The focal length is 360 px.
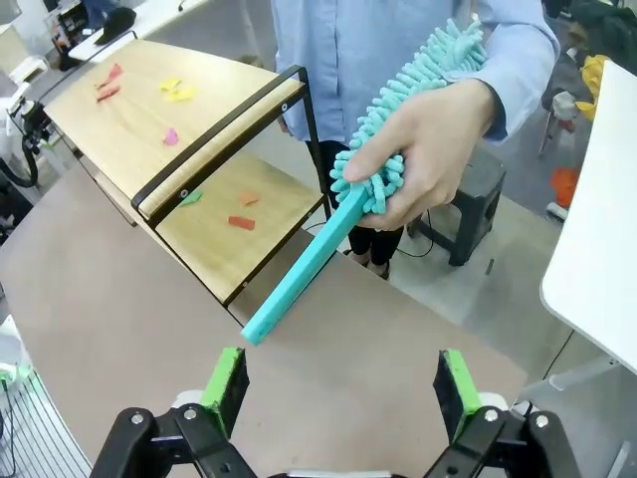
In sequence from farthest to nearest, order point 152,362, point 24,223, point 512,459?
point 24,223
point 152,362
point 512,459

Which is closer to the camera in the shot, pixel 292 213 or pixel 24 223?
pixel 292 213

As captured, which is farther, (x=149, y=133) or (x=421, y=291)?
(x=421, y=291)

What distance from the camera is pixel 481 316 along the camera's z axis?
4.471 ft

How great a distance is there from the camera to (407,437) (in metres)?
0.460

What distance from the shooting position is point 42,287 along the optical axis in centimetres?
67.4

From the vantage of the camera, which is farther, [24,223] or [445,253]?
[445,253]

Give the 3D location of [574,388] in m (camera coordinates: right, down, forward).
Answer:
(1.056, 0.578, 1.126)

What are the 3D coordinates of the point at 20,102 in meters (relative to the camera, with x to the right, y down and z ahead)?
(-0.695, -0.341, 0.584)

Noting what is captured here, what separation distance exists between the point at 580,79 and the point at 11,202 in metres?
3.208

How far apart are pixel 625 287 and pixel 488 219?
91.1 centimetres

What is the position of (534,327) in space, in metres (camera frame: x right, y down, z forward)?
(0.916, 0.334, 1.299)

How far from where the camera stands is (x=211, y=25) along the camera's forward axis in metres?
2.599

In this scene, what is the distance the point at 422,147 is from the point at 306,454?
1.445ft

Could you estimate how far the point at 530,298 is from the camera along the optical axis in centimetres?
136.4

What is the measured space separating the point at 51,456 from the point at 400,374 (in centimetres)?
84.2

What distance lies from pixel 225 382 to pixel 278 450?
1.437 ft

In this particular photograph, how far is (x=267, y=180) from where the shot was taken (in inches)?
20.36

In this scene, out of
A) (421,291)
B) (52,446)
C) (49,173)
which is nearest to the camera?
(52,446)

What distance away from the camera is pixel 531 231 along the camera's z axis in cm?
151.8

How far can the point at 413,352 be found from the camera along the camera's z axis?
0.524 metres

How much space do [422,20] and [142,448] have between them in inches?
23.02

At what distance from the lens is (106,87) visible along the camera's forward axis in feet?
1.340
